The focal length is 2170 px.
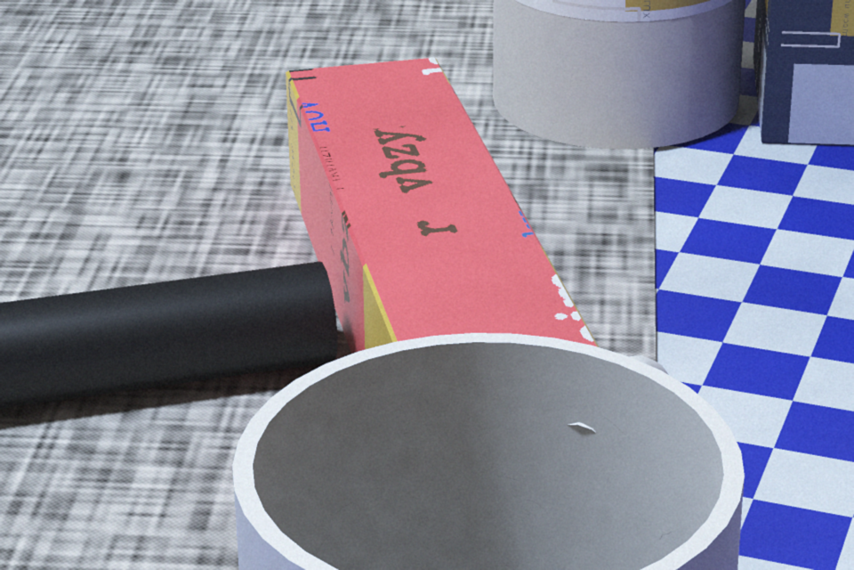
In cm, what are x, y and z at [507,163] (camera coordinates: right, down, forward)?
(2.3, -3.5, 63.1)

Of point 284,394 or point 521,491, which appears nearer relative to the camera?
point 284,394

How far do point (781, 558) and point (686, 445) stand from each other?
0.125 metres

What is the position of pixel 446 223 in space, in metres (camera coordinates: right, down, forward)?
(0.005, -0.015, 0.516)

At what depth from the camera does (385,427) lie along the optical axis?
362 mm

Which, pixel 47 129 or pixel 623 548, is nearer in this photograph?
pixel 623 548

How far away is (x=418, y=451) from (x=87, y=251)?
0.782 feet

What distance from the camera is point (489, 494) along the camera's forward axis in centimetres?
37.3

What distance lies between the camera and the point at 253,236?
59.1cm

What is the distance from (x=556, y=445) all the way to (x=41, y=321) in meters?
0.176

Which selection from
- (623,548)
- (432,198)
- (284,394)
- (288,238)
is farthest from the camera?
(288,238)

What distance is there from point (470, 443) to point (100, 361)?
0.158m

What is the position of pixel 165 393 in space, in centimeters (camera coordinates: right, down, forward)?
(-6.2, 2.6, 51.9)

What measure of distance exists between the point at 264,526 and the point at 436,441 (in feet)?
0.199

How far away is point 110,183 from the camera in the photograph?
62.1 cm

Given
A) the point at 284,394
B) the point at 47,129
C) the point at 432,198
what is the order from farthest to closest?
1. the point at 47,129
2. the point at 432,198
3. the point at 284,394

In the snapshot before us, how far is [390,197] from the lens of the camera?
0.529 meters

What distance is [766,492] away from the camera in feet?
1.580

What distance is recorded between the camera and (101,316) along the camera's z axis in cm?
50.3

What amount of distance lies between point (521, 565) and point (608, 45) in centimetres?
27.4

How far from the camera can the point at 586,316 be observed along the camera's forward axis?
55.0 cm

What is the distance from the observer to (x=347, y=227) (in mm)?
517
